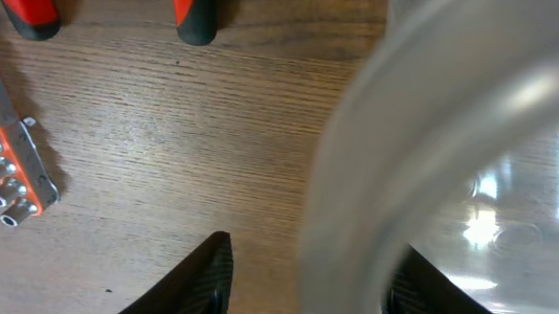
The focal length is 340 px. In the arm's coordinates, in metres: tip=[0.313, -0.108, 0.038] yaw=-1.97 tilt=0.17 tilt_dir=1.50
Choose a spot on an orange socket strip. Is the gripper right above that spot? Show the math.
Orange socket strip: at (25, 193)
Spot straight below the gripper: (324, 152)
Error right in the picture ≈ -0.141 m
Error up in the picture ≈ -0.033 m
Picture right, in the arm's axes = (cos(yaw), sin(yaw)) = (cos(-1.97), sin(-1.97)) = (-0.389, -0.921)
Picture up, in the arm's axes = (-sin(yaw), cos(yaw)) = (0.921, -0.389)
Move = error right × picture right + error up × picture up = -0.141 × (-0.389, -0.921) + (-0.033) × (0.921, -0.389) = (0.024, 0.143) m
Target = tip + move = (0.313, -0.108) + (0.024, 0.143) = (0.337, 0.035) m
Length of the move = √(0.024² + 0.143²) = 0.145 m
Lined up (within 0.02 m)? 0.145 ≥ 0.02, so no
